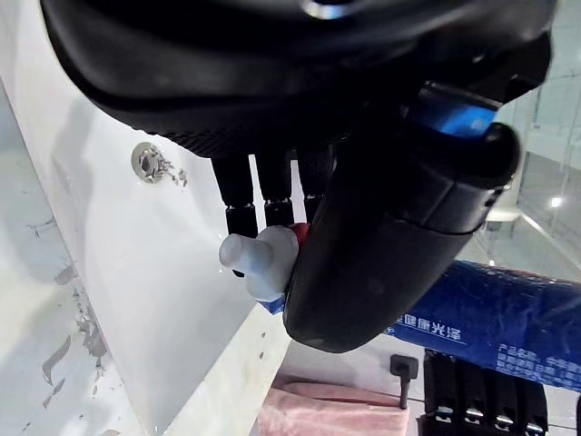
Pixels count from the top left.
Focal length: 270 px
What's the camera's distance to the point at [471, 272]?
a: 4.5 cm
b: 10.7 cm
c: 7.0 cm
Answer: b
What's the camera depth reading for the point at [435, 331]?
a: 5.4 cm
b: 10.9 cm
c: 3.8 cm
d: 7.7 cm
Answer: b
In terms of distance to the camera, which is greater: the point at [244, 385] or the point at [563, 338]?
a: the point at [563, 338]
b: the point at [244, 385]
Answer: b
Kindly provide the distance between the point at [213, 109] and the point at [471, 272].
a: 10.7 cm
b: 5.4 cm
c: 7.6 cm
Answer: a
